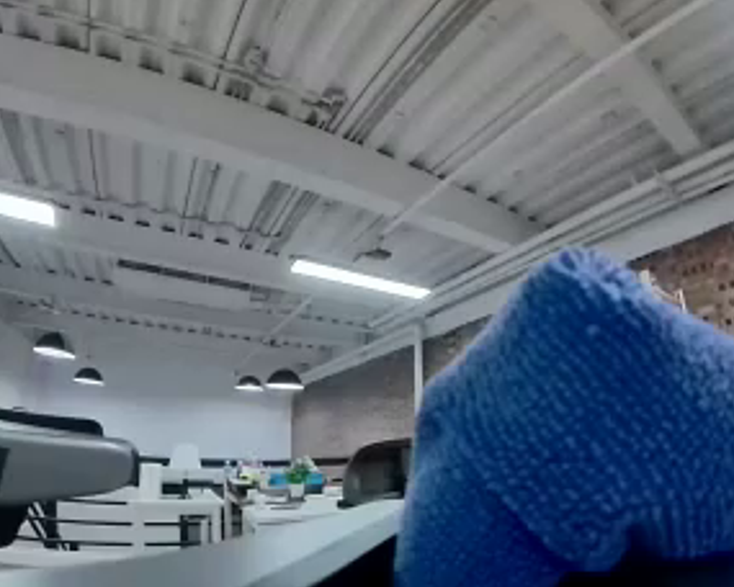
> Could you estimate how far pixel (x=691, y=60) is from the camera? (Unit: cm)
140.5 cm.
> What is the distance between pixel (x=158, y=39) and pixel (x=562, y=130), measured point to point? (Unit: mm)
2277 mm.
